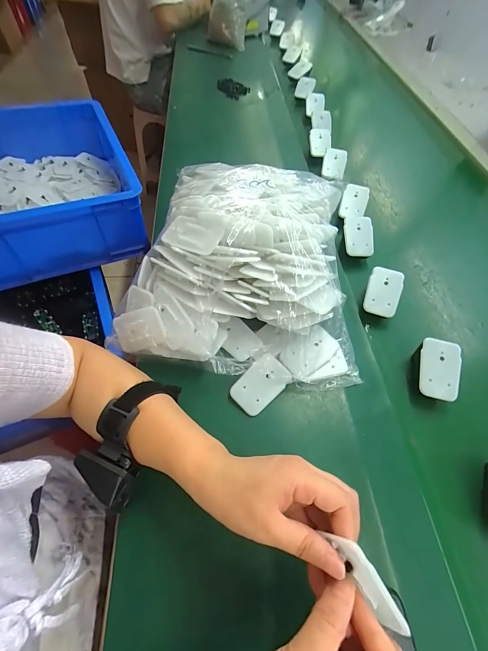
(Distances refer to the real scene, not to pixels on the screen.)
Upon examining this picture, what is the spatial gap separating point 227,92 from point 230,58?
0.207 metres

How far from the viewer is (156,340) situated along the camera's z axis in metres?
0.331

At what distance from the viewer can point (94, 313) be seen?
601mm

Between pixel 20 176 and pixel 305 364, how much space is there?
656 mm

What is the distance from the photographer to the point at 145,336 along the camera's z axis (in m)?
0.334

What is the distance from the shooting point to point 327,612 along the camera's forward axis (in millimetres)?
181

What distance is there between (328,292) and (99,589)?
397 millimetres

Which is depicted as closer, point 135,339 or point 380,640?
point 380,640

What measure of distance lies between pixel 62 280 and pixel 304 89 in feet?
2.264

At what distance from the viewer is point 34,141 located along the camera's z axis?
606 mm

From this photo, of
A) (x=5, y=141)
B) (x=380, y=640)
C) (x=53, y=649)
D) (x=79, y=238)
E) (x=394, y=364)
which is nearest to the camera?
(x=380, y=640)

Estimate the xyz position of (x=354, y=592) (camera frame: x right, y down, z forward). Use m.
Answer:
(0.072, 0.175, 0.191)

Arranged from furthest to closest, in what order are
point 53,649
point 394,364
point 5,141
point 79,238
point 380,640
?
1. point 5,141
2. point 79,238
3. point 394,364
4. point 53,649
5. point 380,640

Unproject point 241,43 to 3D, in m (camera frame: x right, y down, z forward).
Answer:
(-0.006, -0.729, 0.755)

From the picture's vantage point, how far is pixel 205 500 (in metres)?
0.220

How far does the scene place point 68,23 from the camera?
108.9 centimetres

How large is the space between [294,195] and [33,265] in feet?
1.484

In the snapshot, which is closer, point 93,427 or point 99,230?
point 93,427

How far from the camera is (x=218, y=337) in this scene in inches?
13.41

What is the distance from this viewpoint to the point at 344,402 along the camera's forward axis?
338 mm

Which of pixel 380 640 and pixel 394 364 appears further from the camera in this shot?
pixel 394 364

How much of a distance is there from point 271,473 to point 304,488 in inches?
0.98

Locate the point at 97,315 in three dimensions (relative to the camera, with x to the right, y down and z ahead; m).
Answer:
(-0.303, -0.021, 0.601)
